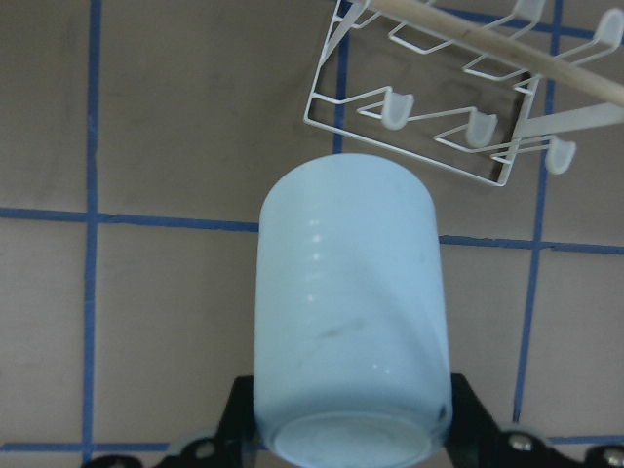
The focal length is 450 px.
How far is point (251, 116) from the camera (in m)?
0.457
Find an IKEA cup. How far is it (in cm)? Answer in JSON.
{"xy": [346, 312], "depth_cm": 12.8}
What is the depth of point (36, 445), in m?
0.460
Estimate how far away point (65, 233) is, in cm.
44.2
